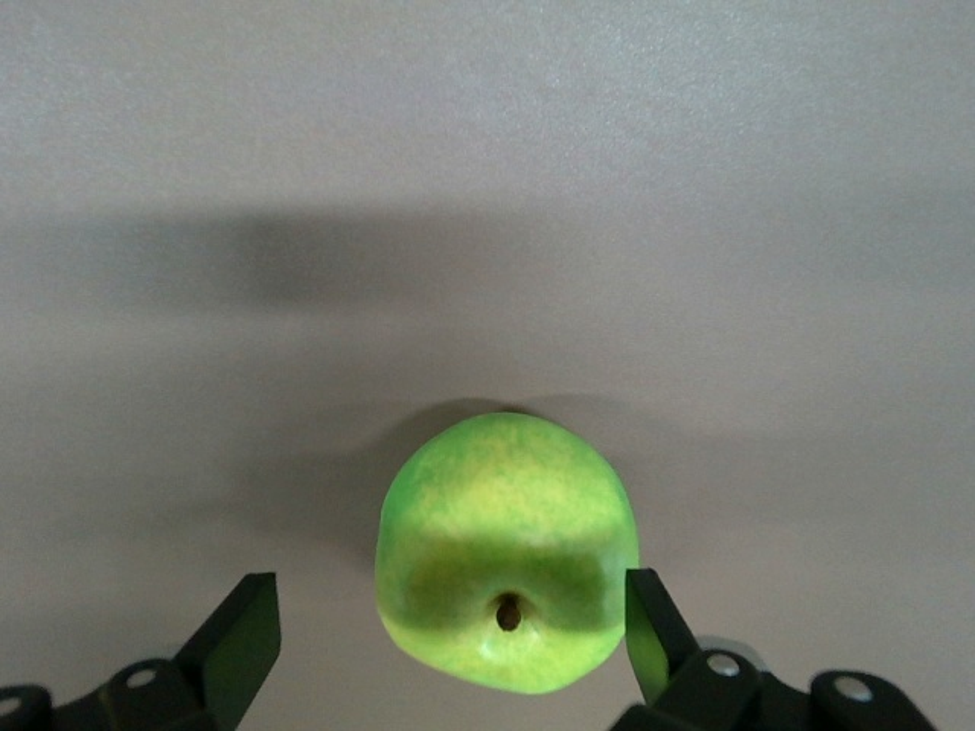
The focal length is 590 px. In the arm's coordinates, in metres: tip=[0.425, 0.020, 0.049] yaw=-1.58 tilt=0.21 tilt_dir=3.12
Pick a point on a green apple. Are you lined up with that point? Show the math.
Green apple: pixel (503, 526)
Where the gripper would land: (452, 582)
Offset right in the picture ~ 0.014 m
Offset up in the picture ~ 0.024 m
Picture right, in the arm's axes = (cos(yaw), sin(yaw)) = (cos(-1.58), sin(-1.58)) = (-0.009, -1.000)
Picture up, in the arm's axes = (-sin(yaw), cos(yaw)) = (1.000, -0.009)
Move = offset right * picture right + offset up * picture up = 0.014 * (-0.009, -1.000) + 0.024 * (1.000, -0.009) = (0.024, -0.014) m
Target = tip + move = (0.425, 0.020) + (0.024, -0.014) = (0.449, 0.006) m
Distance to move = sqrt(0.024**2 + (-0.014)**2) = 0.028 m
Lined up (within 0.02 m)? 0.028 >= 0.02, so no
